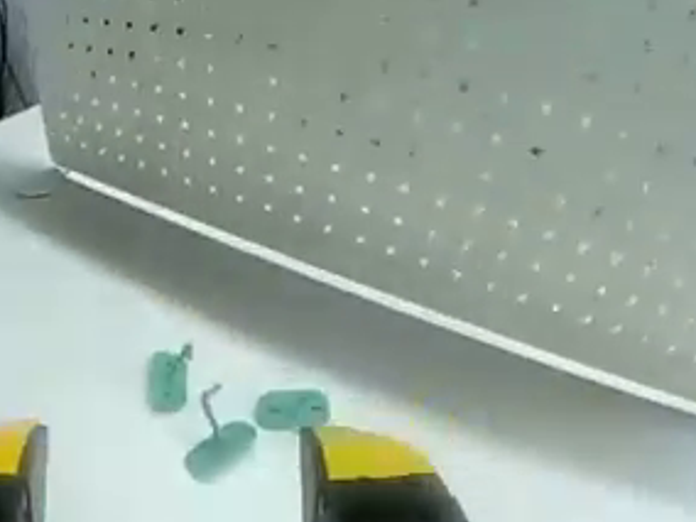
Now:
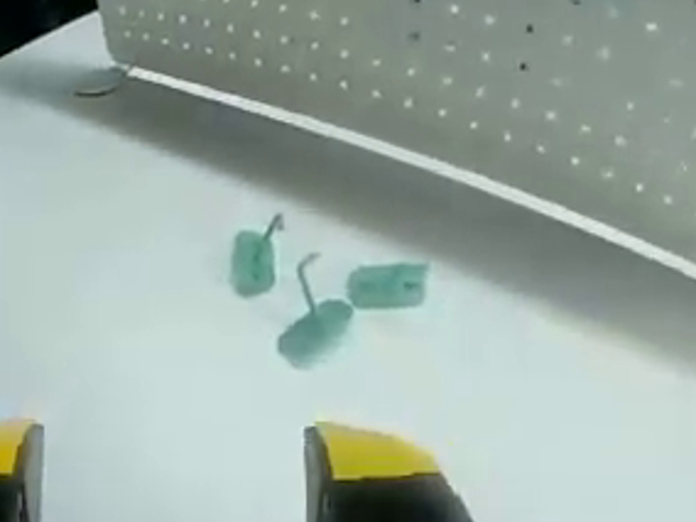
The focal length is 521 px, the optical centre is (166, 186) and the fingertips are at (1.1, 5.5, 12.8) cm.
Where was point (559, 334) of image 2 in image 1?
[466, 451]
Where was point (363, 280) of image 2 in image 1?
[271, 404]
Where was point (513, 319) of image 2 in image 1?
[414, 440]
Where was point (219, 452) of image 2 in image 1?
out of view
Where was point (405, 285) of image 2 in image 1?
[312, 408]
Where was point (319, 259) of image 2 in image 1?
[222, 389]
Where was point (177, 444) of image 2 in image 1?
out of view
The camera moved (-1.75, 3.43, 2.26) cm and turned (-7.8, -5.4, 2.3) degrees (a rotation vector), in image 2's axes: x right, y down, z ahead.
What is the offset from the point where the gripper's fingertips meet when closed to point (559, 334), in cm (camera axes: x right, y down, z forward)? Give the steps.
Same point in image 1: (466, 451)
Lens distortion: too large to triangulate
Depth by eye ≈ 22.5 cm
Right of the camera ≈ 22.4 cm
Down from the camera ≈ 8.5 cm
Offset = (right, down, depth) - fingertips = (22.4, 8.5, 22.5) - (1.1, 5.5, 12.8) = (21.3, 3.0, 9.7) cm
Between the fingers? no
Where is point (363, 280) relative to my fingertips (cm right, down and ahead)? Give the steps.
Same point in image 1: (271, 404)
Lens distortion: too large to triangulate
Depth by eye ≈ 27.7 cm
Right of the camera ≈ 11.2 cm
Down from the camera ≈ 5.4 cm
Offset = (right, down, depth) - fingertips = (11.2, 5.4, 27.7) - (1.1, 5.5, 12.8) = (10.1, -0.1, 14.9) cm
Between the fingers? no
